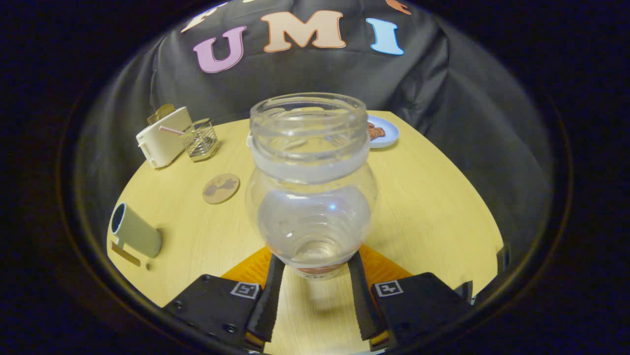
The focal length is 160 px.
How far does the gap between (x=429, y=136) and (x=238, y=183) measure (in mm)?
908

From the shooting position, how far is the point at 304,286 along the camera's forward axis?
155 millimetres

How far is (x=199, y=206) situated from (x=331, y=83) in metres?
0.684

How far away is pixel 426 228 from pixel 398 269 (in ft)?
0.525

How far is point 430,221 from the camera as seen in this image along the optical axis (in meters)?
0.209

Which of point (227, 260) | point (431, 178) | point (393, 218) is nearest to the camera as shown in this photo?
point (227, 260)

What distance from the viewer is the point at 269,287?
0.071 m

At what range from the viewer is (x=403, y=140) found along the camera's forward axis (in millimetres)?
391

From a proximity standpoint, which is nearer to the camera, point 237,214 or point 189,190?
point 237,214

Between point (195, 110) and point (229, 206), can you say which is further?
point (195, 110)

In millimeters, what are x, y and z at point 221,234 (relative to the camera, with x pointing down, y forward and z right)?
(91, 207, -151)

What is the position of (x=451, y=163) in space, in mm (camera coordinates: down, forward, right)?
(-60, 317, 353)

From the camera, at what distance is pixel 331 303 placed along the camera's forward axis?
0.136 m

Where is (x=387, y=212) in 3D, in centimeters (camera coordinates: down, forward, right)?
(5.0, 23.0, 10.7)

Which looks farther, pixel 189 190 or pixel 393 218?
pixel 189 190

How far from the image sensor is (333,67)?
1.636 ft

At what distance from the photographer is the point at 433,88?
481mm

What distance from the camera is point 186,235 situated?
200mm

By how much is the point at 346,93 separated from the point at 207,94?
0.693 metres

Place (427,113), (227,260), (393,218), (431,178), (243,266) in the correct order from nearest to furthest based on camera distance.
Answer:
1. (243,266)
2. (227,260)
3. (393,218)
4. (431,178)
5. (427,113)

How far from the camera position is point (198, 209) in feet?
0.798

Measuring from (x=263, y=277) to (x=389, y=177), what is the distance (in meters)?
0.277

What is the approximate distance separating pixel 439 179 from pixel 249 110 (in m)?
0.804
